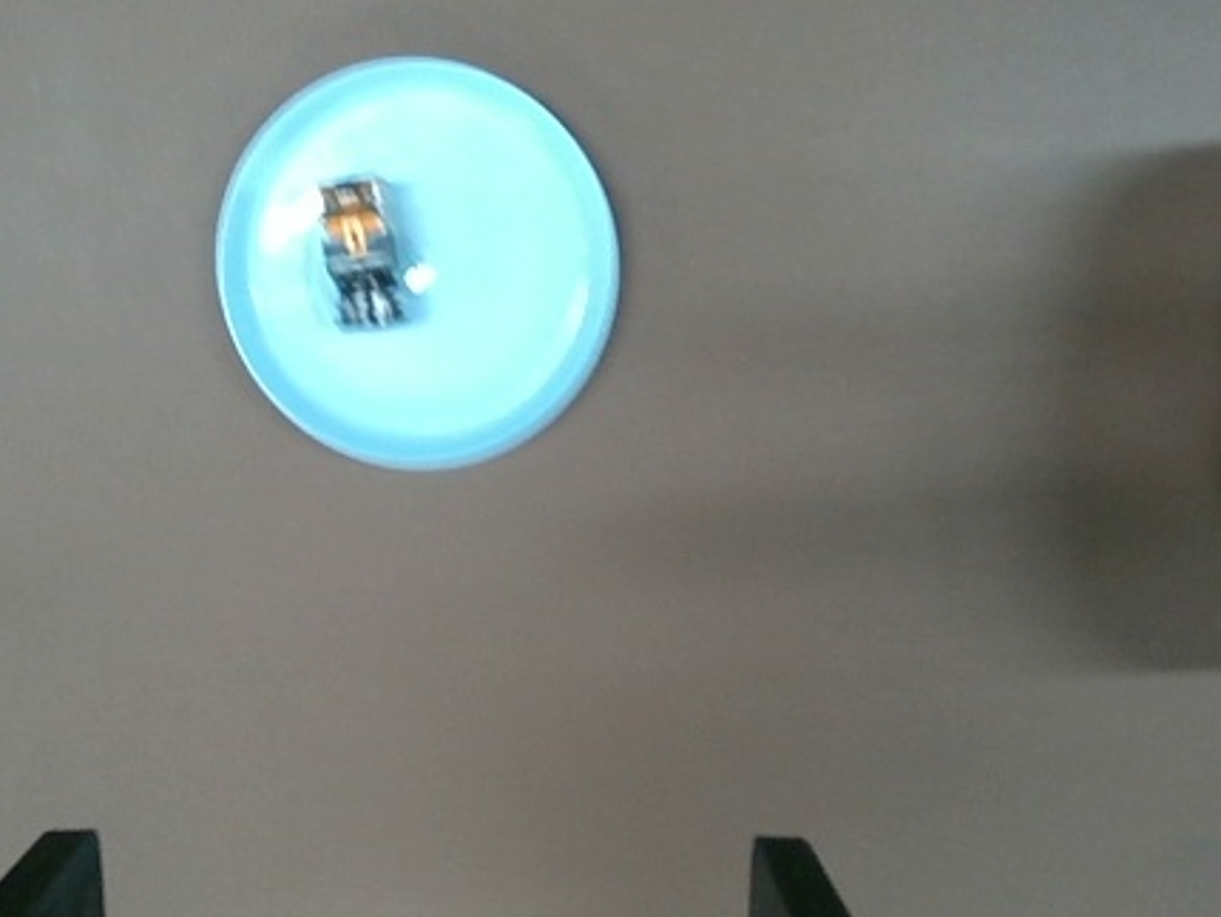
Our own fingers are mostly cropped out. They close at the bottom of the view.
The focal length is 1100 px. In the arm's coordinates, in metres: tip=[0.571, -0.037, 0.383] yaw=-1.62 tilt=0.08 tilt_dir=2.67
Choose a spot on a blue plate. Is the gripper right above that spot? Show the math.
Blue plate: at (501, 214)
Going straight down, the gripper lands at: (500, 480)
Error right in the image ≈ 0.003 m
Error up in the image ≈ 0.127 m
Image right, in the arm's axes = (cos(yaw), sin(yaw)) = (cos(-1.62), sin(-1.62)) = (-0.049, -0.999)
Image up, in the arm's axes = (-sin(yaw), cos(yaw)) = (0.999, -0.049)
Move = error right · image right + error up · image up = 0.003 · (-0.049, -0.999) + 0.127 · (0.999, -0.049) = (0.127, -0.009) m
New position = tip + move = (0.571, -0.037) + (0.127, -0.009) = (0.698, -0.046) m
Distance to move = √(0.127² + (-0.009)²) = 0.127 m
Lined up (within 0.02 m)? 0.127 ≥ 0.02, so no
